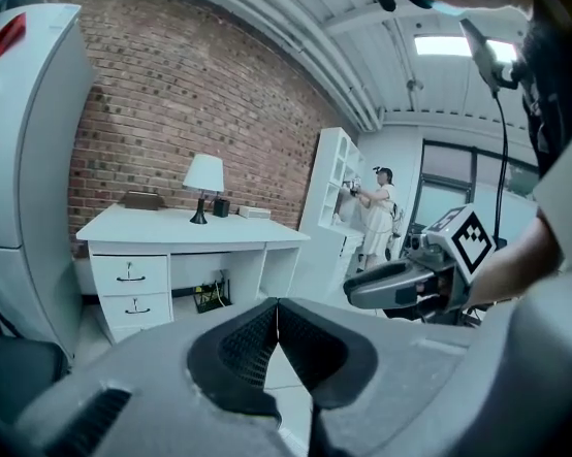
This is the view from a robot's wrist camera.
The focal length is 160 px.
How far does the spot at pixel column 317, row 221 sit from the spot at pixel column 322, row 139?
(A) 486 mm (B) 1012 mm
B
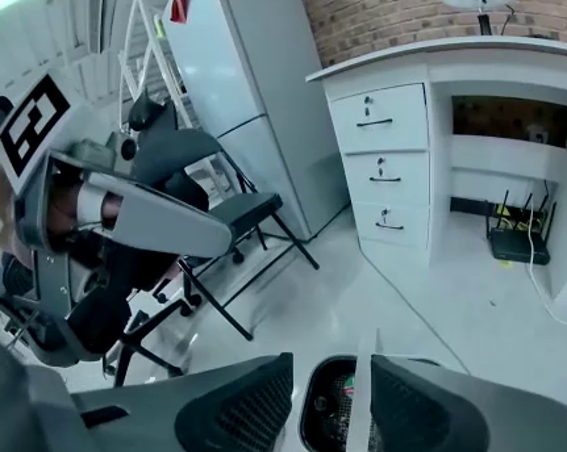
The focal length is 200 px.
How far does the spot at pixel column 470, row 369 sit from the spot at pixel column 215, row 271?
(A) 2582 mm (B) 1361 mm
B
